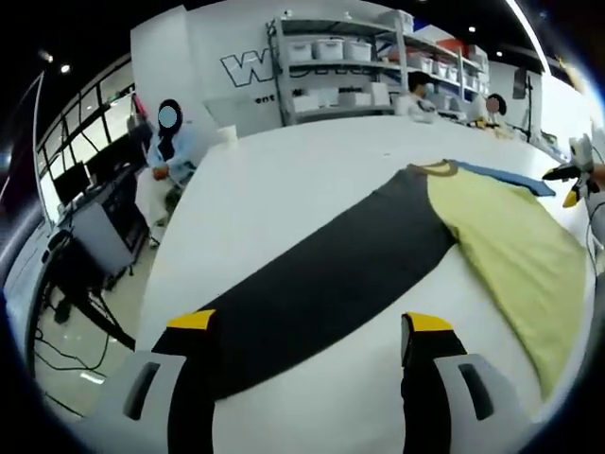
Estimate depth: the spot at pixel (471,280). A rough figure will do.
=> Roughly 150 mm.
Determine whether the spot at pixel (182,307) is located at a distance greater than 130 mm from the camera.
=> Yep.
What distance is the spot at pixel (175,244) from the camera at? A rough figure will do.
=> Roughly 262 mm.
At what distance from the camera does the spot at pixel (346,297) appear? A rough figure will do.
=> Roughly 167 mm.
